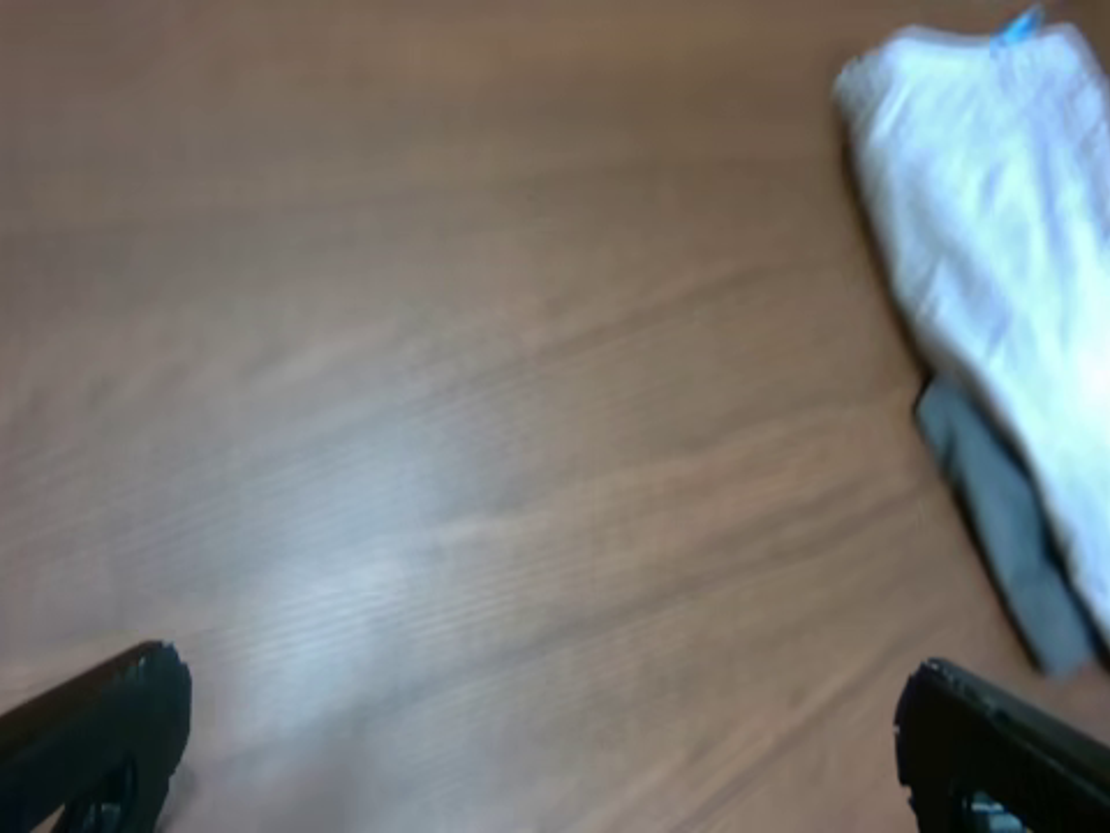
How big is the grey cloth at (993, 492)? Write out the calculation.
Real size ≈ 23.3 cm
Endpoints: (939, 377), (1076, 668)
Size in the image = √((1076 − 939)² + (668 − 377)²) = 322 px
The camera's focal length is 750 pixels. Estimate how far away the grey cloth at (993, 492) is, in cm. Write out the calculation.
Depth = focal length × real size / size in the image = 750 × 23.3 / 322 = 54.3 cm
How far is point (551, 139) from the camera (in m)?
0.529
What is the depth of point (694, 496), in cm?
48.2
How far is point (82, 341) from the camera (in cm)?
37.7
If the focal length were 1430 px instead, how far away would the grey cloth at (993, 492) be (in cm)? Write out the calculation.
Depth = focal length × real size / size in the image = 1430 × 23.3 / 322 = 103.5 cm
